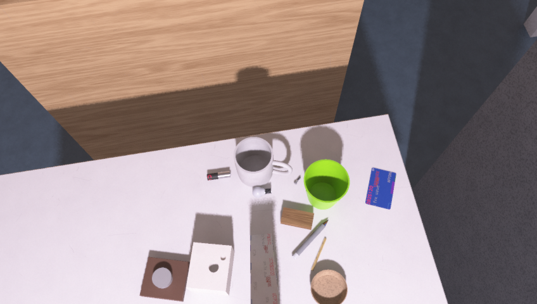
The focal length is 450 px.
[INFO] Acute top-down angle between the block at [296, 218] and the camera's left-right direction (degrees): 12
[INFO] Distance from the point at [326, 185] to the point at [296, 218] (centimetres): 10
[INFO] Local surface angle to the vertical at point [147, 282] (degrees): 90
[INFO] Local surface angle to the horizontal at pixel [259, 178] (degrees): 89
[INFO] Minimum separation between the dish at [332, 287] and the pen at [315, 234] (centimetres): 5
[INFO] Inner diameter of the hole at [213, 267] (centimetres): 2
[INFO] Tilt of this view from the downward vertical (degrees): 24
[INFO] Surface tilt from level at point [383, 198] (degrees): 0
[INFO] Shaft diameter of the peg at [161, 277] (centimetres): 4
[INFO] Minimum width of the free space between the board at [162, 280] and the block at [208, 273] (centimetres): 1
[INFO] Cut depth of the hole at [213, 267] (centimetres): 2
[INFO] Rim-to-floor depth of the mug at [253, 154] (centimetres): 8
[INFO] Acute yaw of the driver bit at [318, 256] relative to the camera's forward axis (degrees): 27
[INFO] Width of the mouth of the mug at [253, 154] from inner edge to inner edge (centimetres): 7
